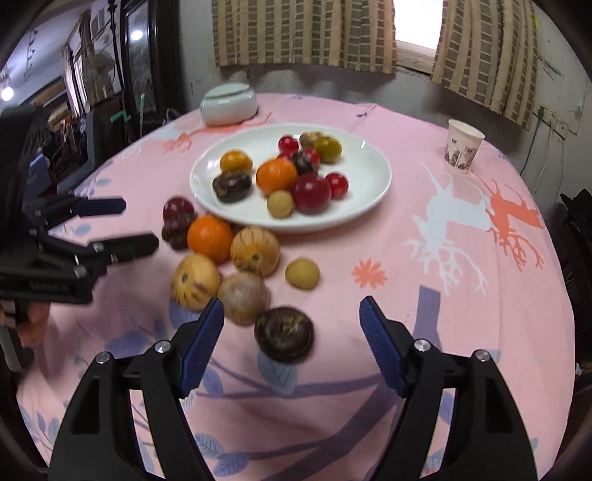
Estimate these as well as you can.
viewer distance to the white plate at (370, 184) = 27 cm
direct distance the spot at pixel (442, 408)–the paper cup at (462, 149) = 37 cm
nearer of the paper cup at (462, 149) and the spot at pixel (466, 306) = The spot at pixel (466, 306)
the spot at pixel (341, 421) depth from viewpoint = 12 cm
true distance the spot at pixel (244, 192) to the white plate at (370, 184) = 15 cm
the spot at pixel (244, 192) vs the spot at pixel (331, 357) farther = The spot at pixel (244, 192)
